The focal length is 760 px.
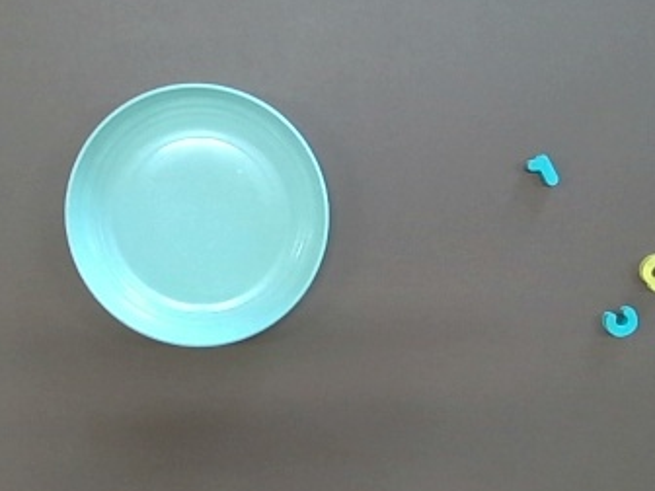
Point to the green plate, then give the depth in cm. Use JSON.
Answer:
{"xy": [195, 213], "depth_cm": 58.0}

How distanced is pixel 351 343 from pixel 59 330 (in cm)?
23.5

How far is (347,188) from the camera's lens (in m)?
0.59

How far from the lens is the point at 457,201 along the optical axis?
0.60m

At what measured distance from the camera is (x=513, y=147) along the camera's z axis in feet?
1.96

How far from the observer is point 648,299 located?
0.62 metres

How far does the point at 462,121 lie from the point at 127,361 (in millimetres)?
323

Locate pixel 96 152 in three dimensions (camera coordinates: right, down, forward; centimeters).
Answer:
(-17.3, -6.9, 55.5)

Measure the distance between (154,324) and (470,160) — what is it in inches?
10.76

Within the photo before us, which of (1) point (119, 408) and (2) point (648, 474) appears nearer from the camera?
(1) point (119, 408)

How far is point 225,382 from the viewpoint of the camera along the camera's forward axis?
0.60m

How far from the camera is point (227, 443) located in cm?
60.9

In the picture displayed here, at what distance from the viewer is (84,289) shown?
1.921 feet

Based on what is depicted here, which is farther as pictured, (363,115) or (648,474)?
(648,474)

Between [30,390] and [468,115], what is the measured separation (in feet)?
1.35

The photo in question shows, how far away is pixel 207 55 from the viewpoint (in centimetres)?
57.1

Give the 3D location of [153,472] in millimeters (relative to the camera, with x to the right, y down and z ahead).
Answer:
(-145, 188, 608)
